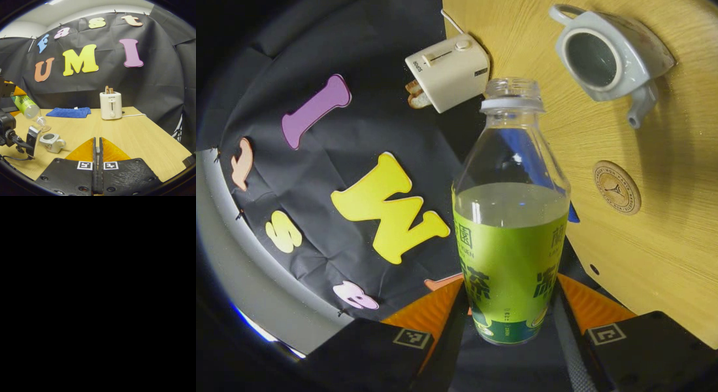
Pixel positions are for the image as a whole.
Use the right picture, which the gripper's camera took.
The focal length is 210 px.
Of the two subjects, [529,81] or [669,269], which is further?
[669,269]

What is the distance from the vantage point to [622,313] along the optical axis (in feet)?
0.202

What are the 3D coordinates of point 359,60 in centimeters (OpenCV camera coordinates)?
(-36.5, -48.7, 49.9)

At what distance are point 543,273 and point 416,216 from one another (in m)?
0.549

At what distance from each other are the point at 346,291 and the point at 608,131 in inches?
42.95

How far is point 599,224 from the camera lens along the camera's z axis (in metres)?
0.364

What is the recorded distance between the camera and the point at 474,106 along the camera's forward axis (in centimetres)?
52.3

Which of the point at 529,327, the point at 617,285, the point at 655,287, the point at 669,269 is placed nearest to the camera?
the point at 529,327

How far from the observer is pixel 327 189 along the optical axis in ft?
2.018

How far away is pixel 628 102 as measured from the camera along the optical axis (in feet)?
0.424

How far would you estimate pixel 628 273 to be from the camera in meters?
0.326

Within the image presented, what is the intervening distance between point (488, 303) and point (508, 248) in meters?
0.047

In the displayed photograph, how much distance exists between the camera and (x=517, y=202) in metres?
0.078

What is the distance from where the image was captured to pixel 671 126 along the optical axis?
94 mm

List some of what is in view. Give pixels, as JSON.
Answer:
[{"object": "clear water bottle", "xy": [510, 227]}, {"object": "teapot", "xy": [612, 60]}, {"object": "round coaster", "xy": [618, 188]}]

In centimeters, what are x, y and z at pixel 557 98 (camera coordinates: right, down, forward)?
(13.5, -16.0, 24.2)

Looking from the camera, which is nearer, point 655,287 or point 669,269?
point 669,269

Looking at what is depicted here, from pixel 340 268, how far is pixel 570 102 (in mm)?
948
